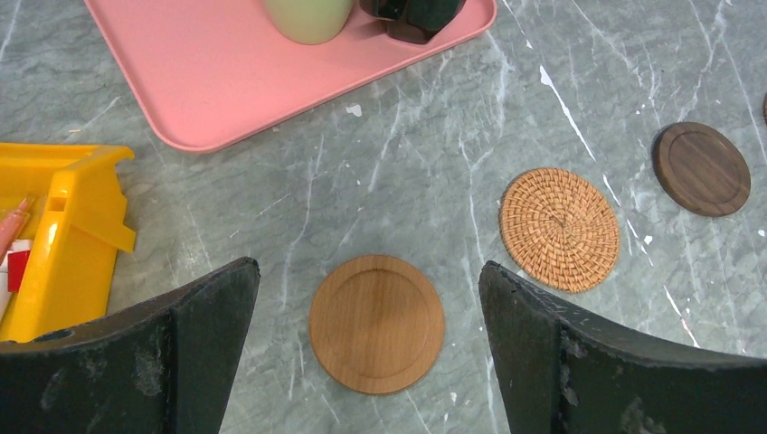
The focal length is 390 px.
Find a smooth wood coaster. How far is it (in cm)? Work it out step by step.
Pixel: (376, 324)
Edges: (376, 255), (376, 394)
Apparent size = 394 - 255 = 139 px
Physical size ~ 8.9 cm
Depth = focal length * physical size / apparent size = 390 * 8.9 / 139 = 25.0 cm
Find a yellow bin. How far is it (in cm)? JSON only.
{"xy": [64, 225], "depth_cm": 18.1}
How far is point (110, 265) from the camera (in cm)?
24.1
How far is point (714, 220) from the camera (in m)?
0.330
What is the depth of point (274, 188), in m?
0.282
